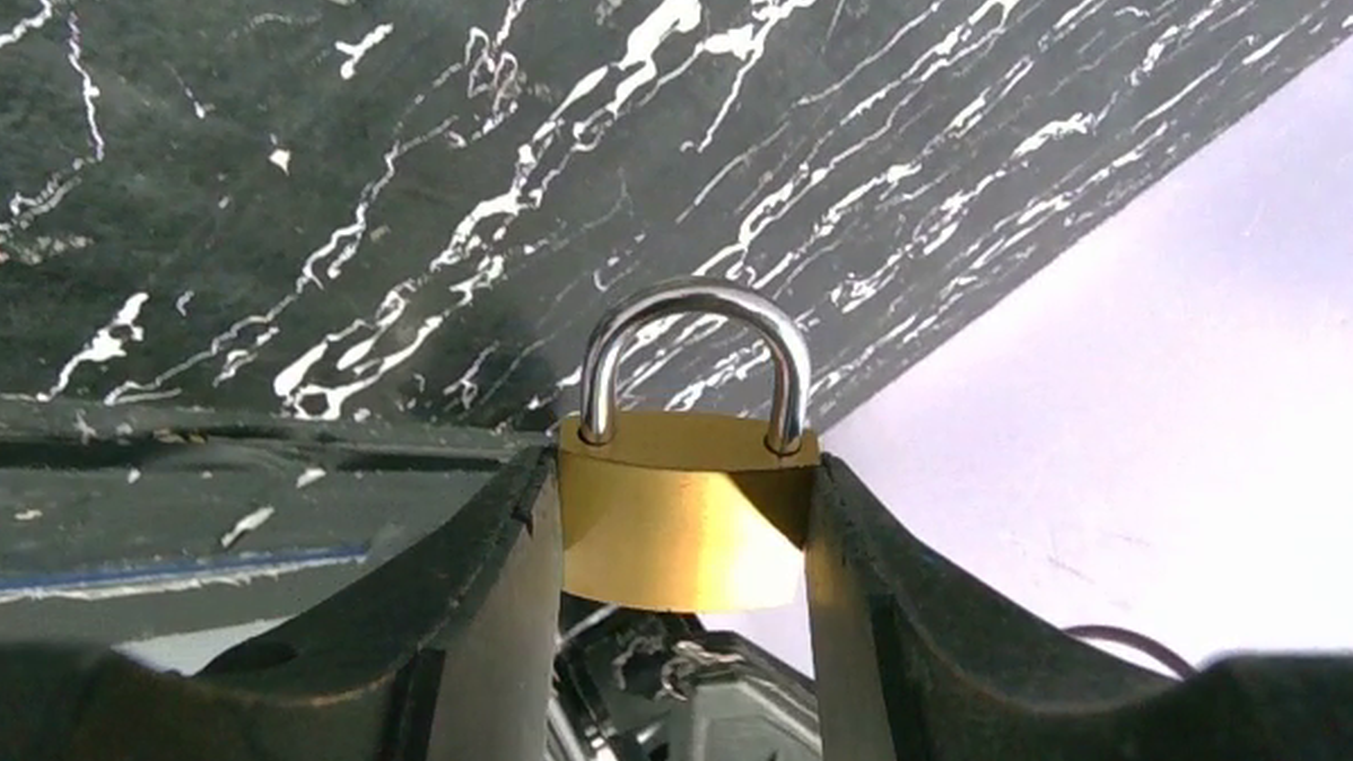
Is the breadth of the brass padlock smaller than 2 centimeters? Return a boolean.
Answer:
False
